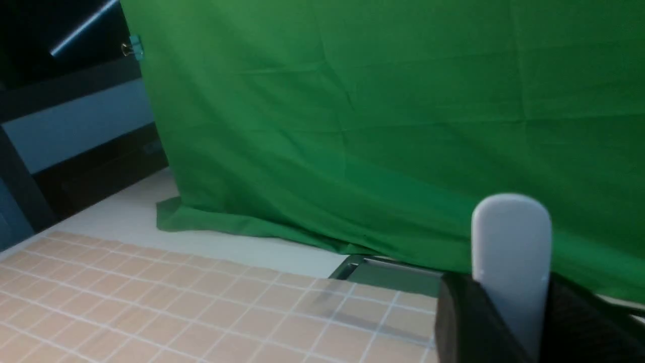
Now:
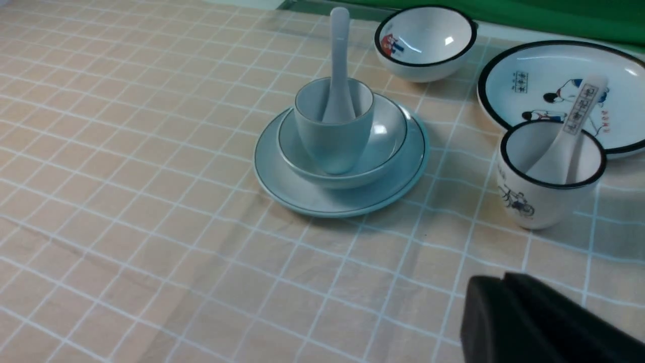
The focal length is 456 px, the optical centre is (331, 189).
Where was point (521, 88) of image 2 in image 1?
out of view
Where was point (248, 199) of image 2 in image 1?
out of view
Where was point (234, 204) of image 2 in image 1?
out of view
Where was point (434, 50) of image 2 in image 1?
out of view
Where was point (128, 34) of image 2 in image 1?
[123, 313]
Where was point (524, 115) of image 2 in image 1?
out of view
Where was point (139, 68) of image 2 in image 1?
out of view
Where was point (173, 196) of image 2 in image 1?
out of view
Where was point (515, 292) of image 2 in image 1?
on the gripper
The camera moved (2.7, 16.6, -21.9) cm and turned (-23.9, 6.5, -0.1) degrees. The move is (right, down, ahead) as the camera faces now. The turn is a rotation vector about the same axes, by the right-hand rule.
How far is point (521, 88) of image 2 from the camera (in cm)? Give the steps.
Match in image 1: out of view, so can't triangulate
Depth by eye ≈ 52.0 cm
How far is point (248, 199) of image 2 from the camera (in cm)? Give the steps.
Match in image 1: out of view, so can't triangulate
Depth by eye ≈ 46.6 cm
